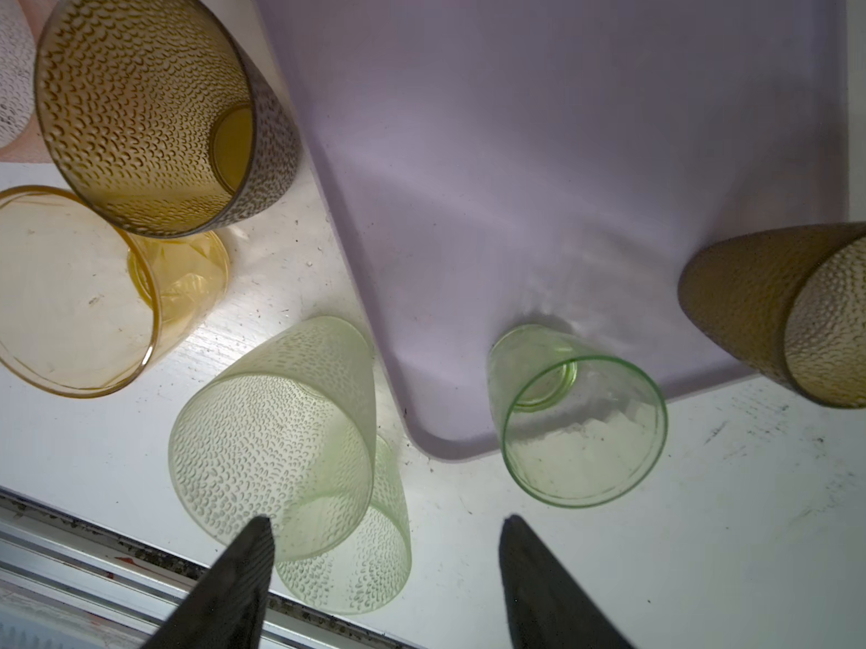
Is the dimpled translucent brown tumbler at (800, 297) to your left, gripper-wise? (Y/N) N
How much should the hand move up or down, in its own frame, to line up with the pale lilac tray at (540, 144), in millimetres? 78 millimetres up
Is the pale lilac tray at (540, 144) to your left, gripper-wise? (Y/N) N
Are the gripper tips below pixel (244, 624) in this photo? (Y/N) N
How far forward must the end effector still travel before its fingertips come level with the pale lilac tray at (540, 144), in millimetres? 164 millimetres
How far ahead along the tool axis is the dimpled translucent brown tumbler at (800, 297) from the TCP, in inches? 2.9 inches
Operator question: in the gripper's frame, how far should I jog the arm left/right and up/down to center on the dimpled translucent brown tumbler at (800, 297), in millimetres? 170 millimetres to the right, 29 millimetres up
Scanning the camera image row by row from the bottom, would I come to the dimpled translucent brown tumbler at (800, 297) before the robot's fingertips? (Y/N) N
